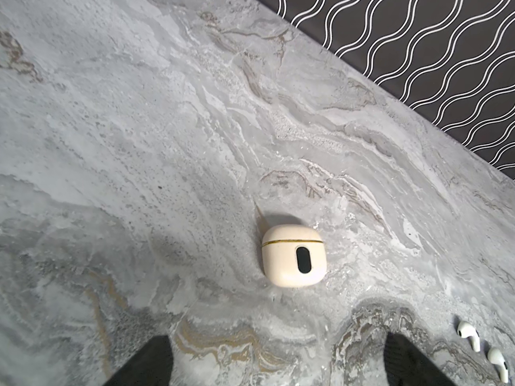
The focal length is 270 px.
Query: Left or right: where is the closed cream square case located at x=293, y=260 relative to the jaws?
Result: right
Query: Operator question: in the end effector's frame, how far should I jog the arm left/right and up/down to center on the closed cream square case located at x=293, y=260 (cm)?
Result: 1.1 cm right; 3.9 cm down
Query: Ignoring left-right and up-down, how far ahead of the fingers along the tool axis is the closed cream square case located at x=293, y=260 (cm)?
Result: approx. 9.7 cm
